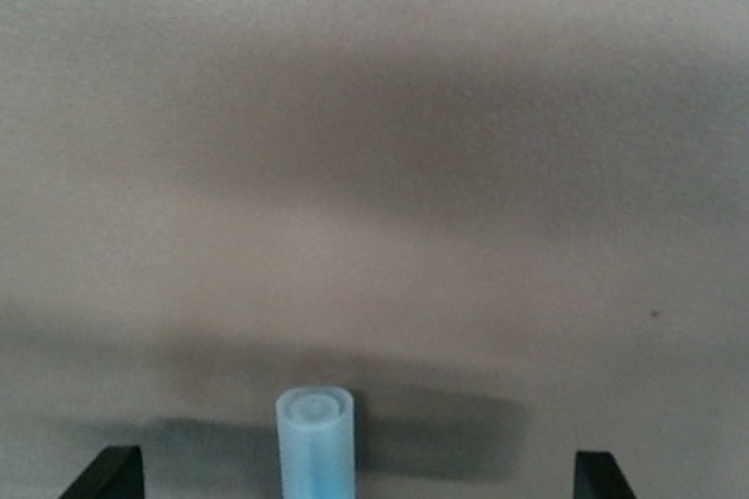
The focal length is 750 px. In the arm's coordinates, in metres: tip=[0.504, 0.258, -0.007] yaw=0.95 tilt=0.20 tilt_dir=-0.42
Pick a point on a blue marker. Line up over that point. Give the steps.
Blue marker: at (310, 413)
Where the gripper would land: (367, 468)
Error right in the picture ≈ -0.011 m
Error up in the picture ≈ 0.019 m
Picture right, in the arm's axes = (cos(yaw), sin(yaw)) = (cos(0.95), sin(0.95)) = (0.582, 0.813)
Picture up, in the arm's axes = (-sin(yaw), cos(yaw)) = (-0.813, 0.582)
Move = error right × picture right + error up × picture up = -0.011 × (0.582, 0.813) + 0.019 × (-0.813, 0.582) = (-0.022, 0.002) m
New position = tip + move = (0.504, 0.258) + (-0.022, 0.002) = (0.482, 0.260) m
Distance to move = √((-0.022)² + 0.002²) = 0.022 m
Already lined up (within 0.02 m)? 0.022 ≥ 0.02, so no
